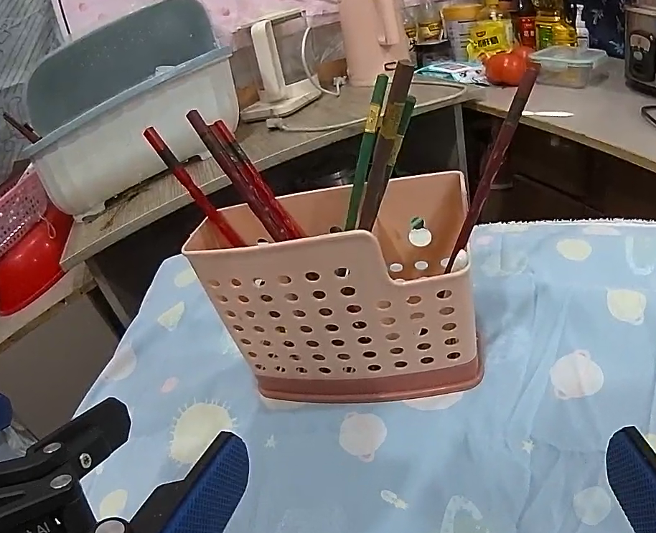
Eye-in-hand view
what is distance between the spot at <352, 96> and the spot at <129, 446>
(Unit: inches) ~30.5 in
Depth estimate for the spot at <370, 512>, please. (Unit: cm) ~25.0 cm
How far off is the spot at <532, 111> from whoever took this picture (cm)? ~68.9 cm
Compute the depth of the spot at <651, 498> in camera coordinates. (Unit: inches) ~2.5 in
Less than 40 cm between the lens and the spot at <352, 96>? no
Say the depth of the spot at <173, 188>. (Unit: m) ~0.698 m
